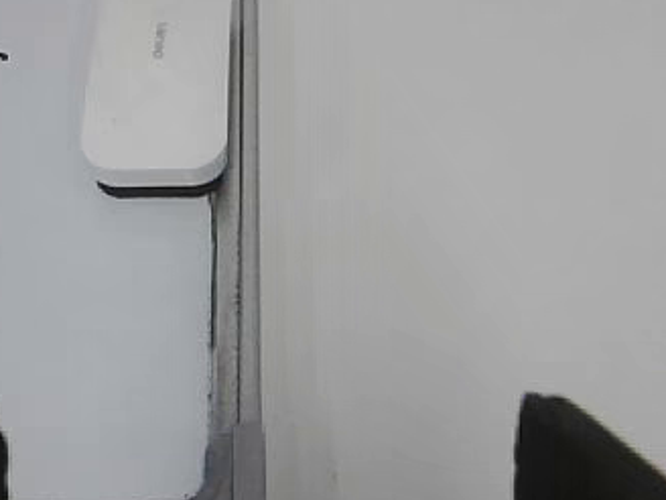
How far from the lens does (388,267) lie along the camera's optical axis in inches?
16.21

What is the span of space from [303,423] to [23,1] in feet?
0.88

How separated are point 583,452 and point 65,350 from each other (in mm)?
295

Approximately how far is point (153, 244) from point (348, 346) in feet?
0.29

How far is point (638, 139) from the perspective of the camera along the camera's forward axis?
1.510 feet

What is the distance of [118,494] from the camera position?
0.34 metres

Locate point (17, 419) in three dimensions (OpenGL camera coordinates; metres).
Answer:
(-0.114, -0.061, -0.353)

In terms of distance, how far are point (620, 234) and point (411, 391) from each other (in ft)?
0.39

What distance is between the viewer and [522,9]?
512mm

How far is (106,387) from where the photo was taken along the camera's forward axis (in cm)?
36.2

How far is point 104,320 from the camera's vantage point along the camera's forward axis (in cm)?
37.9

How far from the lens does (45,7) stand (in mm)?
488

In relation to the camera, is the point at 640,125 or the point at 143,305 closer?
the point at 143,305

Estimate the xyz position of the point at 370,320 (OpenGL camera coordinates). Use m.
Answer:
(0.015, -0.028, -0.396)

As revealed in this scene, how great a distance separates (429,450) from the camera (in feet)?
1.19

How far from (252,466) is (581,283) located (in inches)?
6.19

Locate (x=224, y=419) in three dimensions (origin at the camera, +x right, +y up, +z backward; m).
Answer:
(-0.039, -0.061, -0.353)

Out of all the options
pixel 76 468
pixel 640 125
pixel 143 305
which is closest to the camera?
pixel 76 468

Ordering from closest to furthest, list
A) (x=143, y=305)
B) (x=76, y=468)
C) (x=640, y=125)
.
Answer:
(x=76, y=468), (x=143, y=305), (x=640, y=125)

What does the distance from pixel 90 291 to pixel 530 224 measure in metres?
0.19

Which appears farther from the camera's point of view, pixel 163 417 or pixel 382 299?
pixel 382 299

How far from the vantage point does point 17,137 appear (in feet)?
1.43
